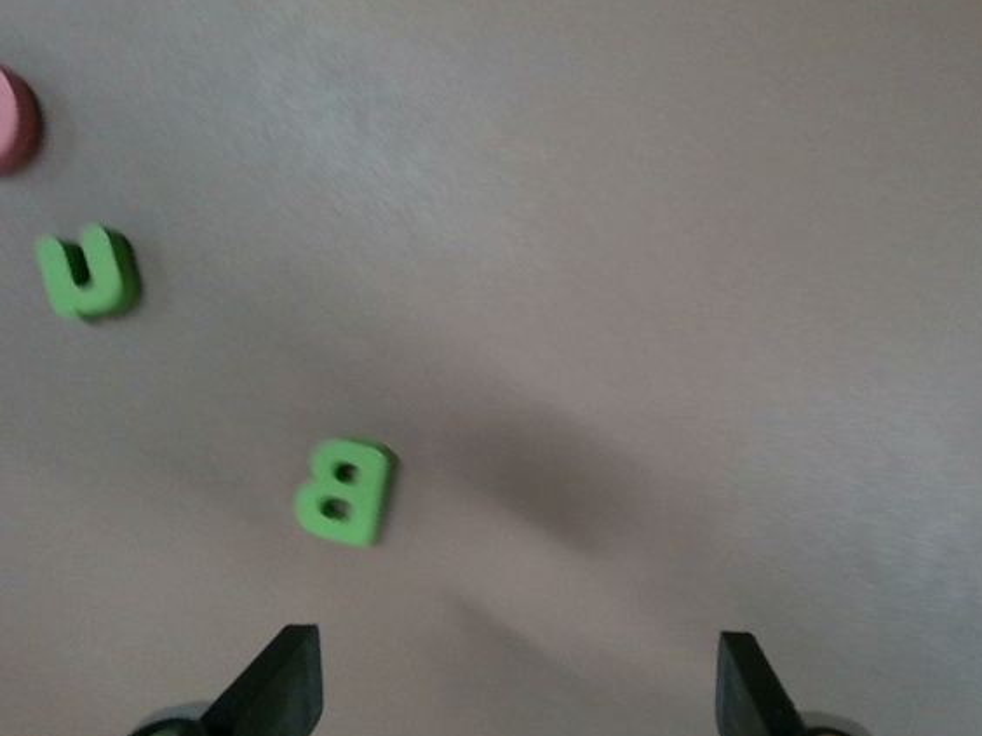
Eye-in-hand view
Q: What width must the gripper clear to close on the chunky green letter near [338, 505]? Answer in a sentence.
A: The real-world width of the chunky green letter near [338, 505] is close to 2.4 centimetres.
